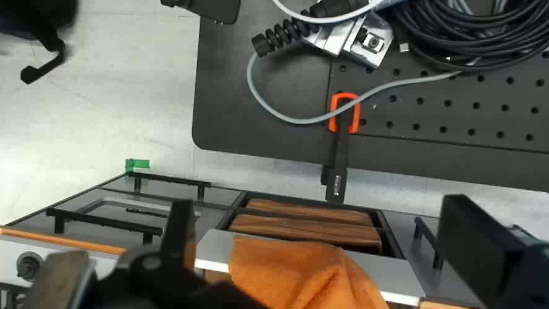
Camera distance of the orange towel at pixel 297,270?
(A) 136 cm
(B) 70 cm
=> (B)
the camera and the spot at pixel 3,300 more than 100 cm apart?
(A) No
(B) Yes
=> (A)
Depth estimate for the spot at pixel 446,175, please.
(A) 48 cm
(B) 94 cm
=> (A)
What's the straight distance from the spot at pixel 198,204 over to the orange towel at pixel 297,270?
(A) 11 cm
(B) 6 cm
(C) 44 cm
(D) 22 cm
=> (C)
is the spot at pixel 67,173 nearer to camera compared to the spot at pixel 205,78
(A) No
(B) Yes
=> (A)
Does the spot at pixel 509,60 fall at a range of less than 56 cm from the camera?
(A) No
(B) Yes
=> (B)
